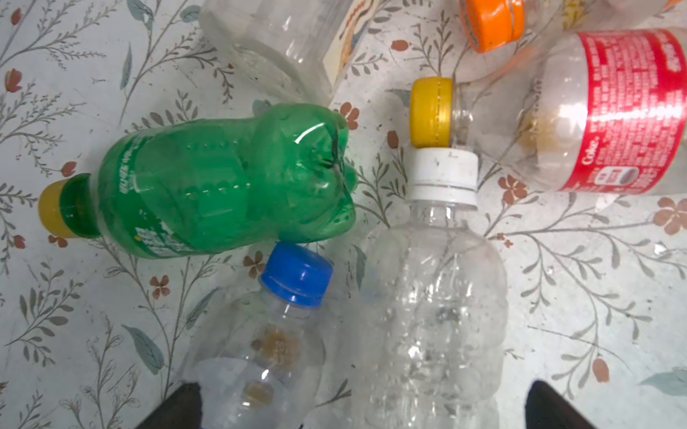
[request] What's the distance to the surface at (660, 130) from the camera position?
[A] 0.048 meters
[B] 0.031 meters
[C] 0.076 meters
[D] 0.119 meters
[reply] D
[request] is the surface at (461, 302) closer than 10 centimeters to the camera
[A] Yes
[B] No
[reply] B
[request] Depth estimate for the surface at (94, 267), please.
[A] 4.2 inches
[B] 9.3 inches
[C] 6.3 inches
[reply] B
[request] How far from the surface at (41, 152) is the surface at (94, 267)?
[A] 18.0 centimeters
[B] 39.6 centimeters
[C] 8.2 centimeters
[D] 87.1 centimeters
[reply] C
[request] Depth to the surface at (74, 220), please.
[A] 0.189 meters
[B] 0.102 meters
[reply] A
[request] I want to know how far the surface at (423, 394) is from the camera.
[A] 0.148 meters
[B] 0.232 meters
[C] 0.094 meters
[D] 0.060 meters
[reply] A
